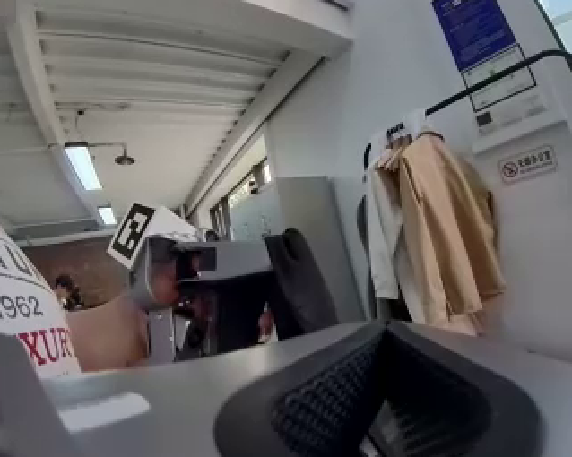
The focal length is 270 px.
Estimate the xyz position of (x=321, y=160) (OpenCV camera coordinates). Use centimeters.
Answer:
(24.8, -50.3, 198.6)

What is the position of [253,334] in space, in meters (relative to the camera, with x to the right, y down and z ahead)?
(-0.035, 0.102, 0.275)

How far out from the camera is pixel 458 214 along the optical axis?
93.1 cm

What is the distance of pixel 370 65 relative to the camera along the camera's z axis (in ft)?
4.70

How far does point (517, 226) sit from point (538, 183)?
0.22 m

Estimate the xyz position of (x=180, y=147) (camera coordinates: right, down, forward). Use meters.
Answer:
(-1.405, -0.988, 3.593)

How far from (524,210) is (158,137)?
11.887ft

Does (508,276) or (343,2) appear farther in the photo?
(343,2)

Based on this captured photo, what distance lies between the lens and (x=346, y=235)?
184.0 cm

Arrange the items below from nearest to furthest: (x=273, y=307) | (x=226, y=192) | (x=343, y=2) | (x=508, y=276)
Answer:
1. (x=273, y=307)
2. (x=508, y=276)
3. (x=343, y=2)
4. (x=226, y=192)

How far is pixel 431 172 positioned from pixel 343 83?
1138mm

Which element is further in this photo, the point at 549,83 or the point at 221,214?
the point at 221,214

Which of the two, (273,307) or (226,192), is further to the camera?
(226,192)

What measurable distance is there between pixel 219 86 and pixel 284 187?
1441 mm

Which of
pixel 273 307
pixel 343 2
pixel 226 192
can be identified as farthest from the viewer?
pixel 226 192

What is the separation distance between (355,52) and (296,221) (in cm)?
116.8

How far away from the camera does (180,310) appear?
26.3cm

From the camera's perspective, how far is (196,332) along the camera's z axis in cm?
26.5

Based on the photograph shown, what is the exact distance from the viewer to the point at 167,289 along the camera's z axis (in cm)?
25.7

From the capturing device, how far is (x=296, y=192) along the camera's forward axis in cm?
173.3

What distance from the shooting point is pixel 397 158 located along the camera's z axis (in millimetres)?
898

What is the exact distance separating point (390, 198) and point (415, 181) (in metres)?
0.13

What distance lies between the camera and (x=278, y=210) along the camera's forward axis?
1.68m
